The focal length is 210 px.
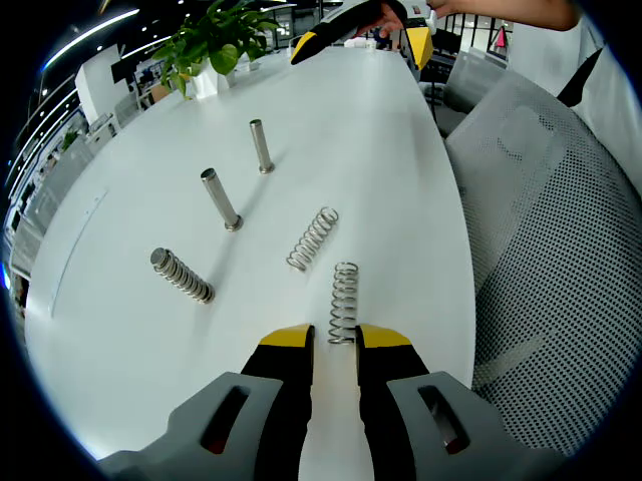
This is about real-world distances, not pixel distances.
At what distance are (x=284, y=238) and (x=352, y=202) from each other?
66mm

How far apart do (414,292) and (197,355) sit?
158 millimetres

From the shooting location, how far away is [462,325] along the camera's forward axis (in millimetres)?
118

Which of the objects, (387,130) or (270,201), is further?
(387,130)

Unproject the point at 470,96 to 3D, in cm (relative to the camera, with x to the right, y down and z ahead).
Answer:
(94.5, -92.4, 96.8)

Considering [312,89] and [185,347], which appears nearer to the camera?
[185,347]

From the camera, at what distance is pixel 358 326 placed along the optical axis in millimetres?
115

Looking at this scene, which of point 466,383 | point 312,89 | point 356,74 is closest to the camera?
point 466,383

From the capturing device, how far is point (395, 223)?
6.63 inches

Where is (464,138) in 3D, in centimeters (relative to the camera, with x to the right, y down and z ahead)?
(17.7, -12.6, 21.9)

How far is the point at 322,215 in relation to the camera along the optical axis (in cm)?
16.8

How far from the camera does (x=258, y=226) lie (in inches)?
6.65

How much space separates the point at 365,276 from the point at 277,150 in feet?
0.587

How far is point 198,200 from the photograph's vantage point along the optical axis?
0.191m

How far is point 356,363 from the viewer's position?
110 millimetres

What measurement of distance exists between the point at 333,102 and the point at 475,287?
1.159 ft

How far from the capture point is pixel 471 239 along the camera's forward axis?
0.616 ft
